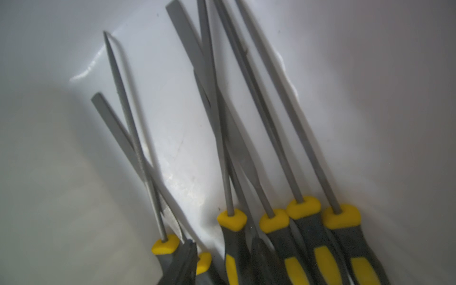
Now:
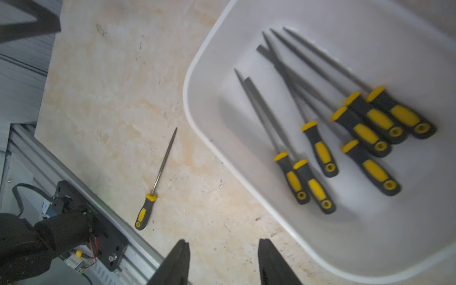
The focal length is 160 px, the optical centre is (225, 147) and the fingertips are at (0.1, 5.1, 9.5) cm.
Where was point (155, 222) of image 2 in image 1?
out of view
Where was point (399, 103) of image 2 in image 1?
[369, 251]
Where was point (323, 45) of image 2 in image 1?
[294, 79]
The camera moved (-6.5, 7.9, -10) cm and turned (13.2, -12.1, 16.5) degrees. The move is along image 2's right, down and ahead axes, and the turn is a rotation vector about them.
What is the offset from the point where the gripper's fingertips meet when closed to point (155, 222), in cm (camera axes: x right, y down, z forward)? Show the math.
In image 1: out of view, so can't triangulate
Depth ≈ 27.5 cm
Right of the camera ≈ -12.0 cm
Down from the camera ≈ 12.0 cm
Offset = (right, down, depth) - fingertips = (-12.0, 12.0, 27.5) - (0.1, 5.1, 9.5) = (-12.1, 6.9, 18.0) cm
Is that point where the fingertips would close? no
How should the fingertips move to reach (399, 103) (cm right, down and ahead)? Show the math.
In image 1: (369, 251)
Lens distortion: small
Corrected for the turn = (369, 251) rotated by (-13.2, 12.1, -16.5) degrees = (541, 280)
Shift in y = 280 - 103 = 177 px
Pixels from centre = 280 - 147 = 133 px
Depth = (focal length · move down - pixels from centre · move ahead) / shift = (160 · 7.9 - 133 · (-10)) / 177 = (1264 - (-1330)) / 177 = 2594 / 177 = 14.7 cm
Right of the camera ≈ 16.1 cm
Down from the camera ≈ -3.8 cm
Offset = (right, down, depth) - fingertips = (16.1, -3.8, 14.7) - (0.1, 5.1, 9.5) = (16.0, -8.9, 5.2) cm
Is that point where the fingertips would close? no
